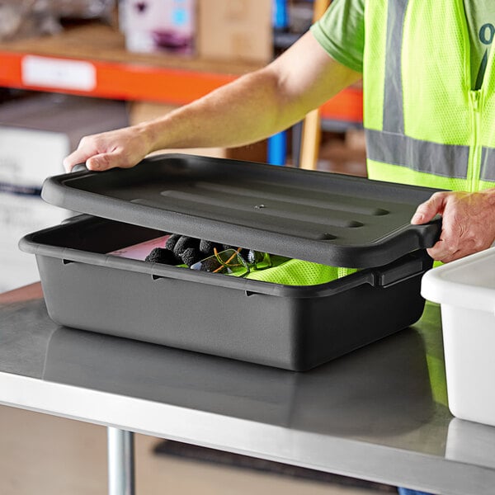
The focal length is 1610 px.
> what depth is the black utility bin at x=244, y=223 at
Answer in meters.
Depth: 2.17m.
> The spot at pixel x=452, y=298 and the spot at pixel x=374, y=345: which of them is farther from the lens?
That would be the spot at pixel x=374, y=345.
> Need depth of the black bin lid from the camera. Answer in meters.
Maybe 2.27m.
